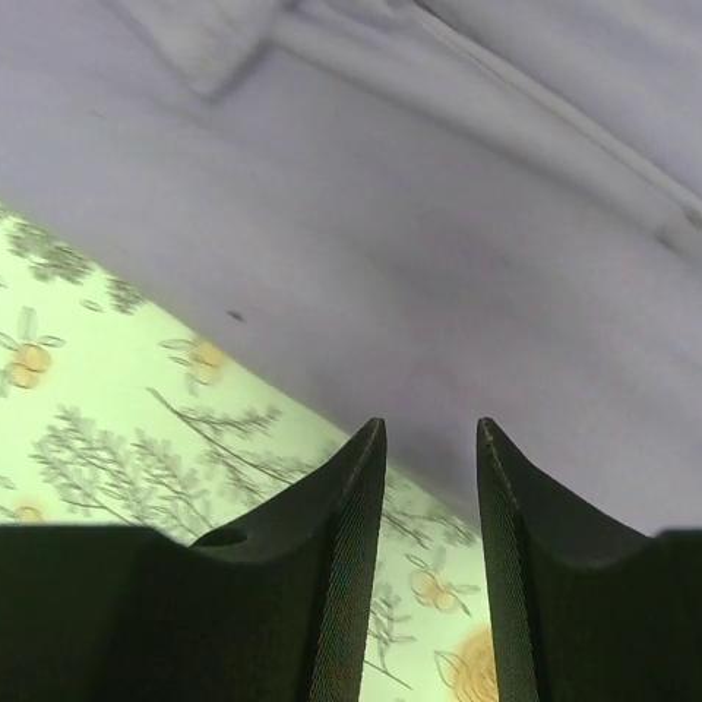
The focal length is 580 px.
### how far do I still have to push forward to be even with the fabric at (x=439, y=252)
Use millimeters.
50 millimeters

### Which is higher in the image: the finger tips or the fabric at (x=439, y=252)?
The fabric at (x=439, y=252)

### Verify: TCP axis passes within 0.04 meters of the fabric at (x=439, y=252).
Yes

